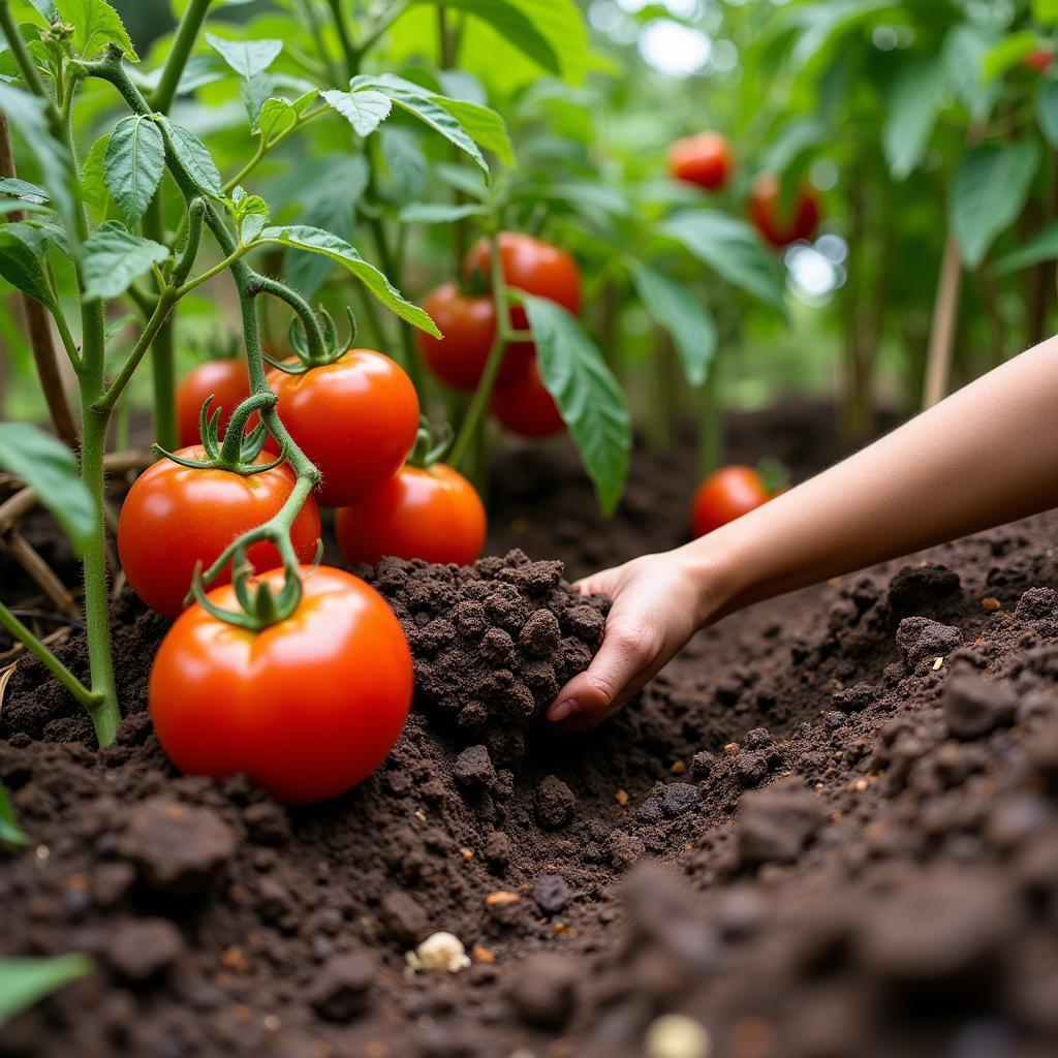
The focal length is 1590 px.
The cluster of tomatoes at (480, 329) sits 816 mm from the camera.
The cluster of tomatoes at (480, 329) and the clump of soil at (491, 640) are 254 mm apart.
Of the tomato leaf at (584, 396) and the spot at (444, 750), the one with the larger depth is the tomato leaf at (584, 396).
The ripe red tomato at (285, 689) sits 523 mm from the camera.
